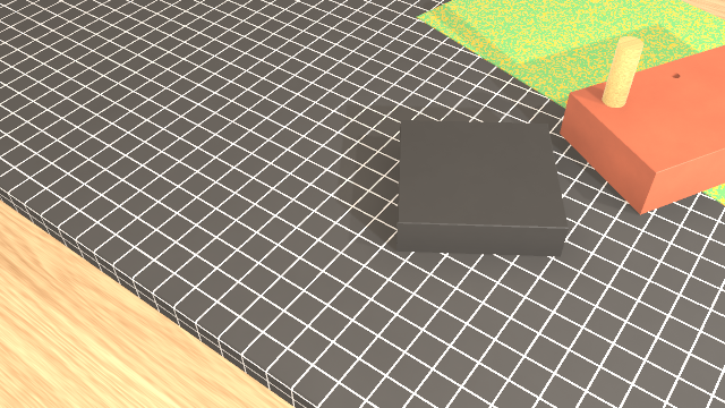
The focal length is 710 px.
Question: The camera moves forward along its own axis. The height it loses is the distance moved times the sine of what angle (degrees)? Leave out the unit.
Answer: 46

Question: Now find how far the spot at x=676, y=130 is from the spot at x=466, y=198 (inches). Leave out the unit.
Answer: 8

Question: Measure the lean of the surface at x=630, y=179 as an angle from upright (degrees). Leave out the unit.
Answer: 0

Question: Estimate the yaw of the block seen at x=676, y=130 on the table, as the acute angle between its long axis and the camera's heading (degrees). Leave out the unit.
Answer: 67

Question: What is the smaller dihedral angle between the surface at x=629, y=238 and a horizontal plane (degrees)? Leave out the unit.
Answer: 0

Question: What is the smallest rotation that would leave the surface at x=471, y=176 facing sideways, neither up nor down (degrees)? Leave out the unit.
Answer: 90

